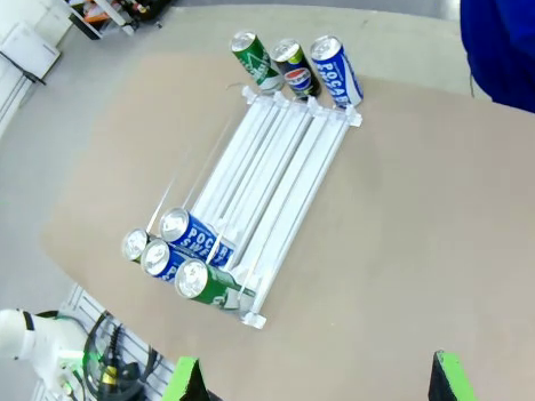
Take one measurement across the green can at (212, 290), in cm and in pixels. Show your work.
Physical size ≈ 4.7 cm
Edges: (209, 303), (220, 269)
Size in pixels = sqrt((220 - 209)^2 + (303 - 269)^2) = 36 px
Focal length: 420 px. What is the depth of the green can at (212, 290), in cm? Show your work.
Distance = focal length * physical size / size in pixels = 420 * 4.7 / 36 = 54.8 cm
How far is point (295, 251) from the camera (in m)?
0.634
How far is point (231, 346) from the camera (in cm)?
61.8
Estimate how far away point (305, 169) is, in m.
0.672
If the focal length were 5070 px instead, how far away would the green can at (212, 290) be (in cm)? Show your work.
Distance = focal length * physical size / size in pixels = 5070 * 4.7 / 36 = 661.9 cm
